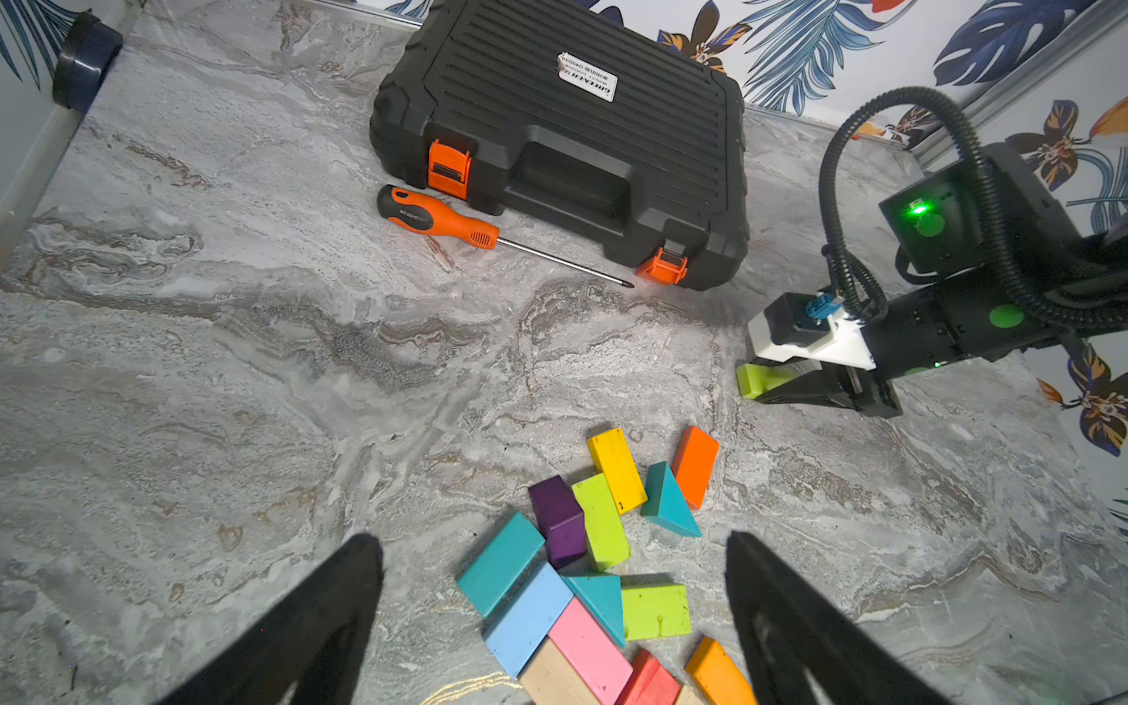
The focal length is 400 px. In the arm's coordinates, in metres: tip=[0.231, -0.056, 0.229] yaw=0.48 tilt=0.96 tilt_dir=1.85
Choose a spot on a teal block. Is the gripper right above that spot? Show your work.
Teal block: pixel (499, 566)
Spot straight below the gripper: (469, 546)
Offset right in the image ≈ 0.021 m
Offset up in the image ≈ -0.012 m
Image right, in the arm's axes = (cos(yaw), sin(yaw)) = (cos(0.48), sin(0.48)) = (0.887, 0.462)
Image up, in the arm's axes = (-sin(yaw), cos(yaw)) = (-0.462, 0.887)
Move = offset right × image right + offset up × image up = 0.021 × (0.887, 0.462) + (-0.012) × (-0.462, 0.887) = (0.024, -0.001) m
Goal = tip + move = (0.231, -0.056) + (0.024, -0.001) = (0.255, -0.057) m
Distance to move = √(0.024² + (-0.001)²) = 0.024 m
Lined up (within 0.02 m)? 0.024 ≥ 0.02, so no
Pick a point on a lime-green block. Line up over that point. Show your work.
Lime-green block: pixel (655, 606)
Spot straight below the gripper: (469, 546)
Offset right in the image ≈ 0.140 m
Offset up in the image ≈ -0.038 m
Image right, in the arm's axes = (cos(yaw), sin(yaw)) = (cos(0.48), sin(0.48)) = (0.887, 0.462)
Image up, in the arm's axes = (-sin(yaw), cos(yaw)) = (-0.462, 0.887)
Move = offset right × image right + offset up × image up = 0.140 × (0.887, 0.462) + (-0.038) × (-0.462, 0.887) = (0.142, 0.031) m
Goal = tip + move = (0.231, -0.056) + (0.142, 0.031) = (0.373, -0.025) m
Distance to move = √(0.142² + 0.031²) = 0.145 m
Lined up before the move (within 0.02 m)? 0.145 ≥ 0.02, so no
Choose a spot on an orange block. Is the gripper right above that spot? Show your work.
Orange block: pixel (699, 449)
Spot straight below the gripper: (469, 546)
Offset right in the image ≈ 0.194 m
Offset up in the image ≈ 0.072 m
Image right, in the arm's axes = (cos(yaw), sin(yaw)) = (cos(0.48), sin(0.48)) = (0.887, 0.462)
Image up, in the arm's axes = (-sin(yaw), cos(yaw)) = (-0.462, 0.887)
Move = offset right × image right + offset up × image up = 0.194 × (0.887, 0.462) + 0.072 × (-0.462, 0.887) = (0.139, 0.153) m
Goal = tip + move = (0.231, -0.056) + (0.139, 0.153) = (0.370, 0.097) m
Distance to move = √(0.139² + 0.153²) = 0.207 m
Lined up (within 0.02 m)? 0.207 ≥ 0.02, so no
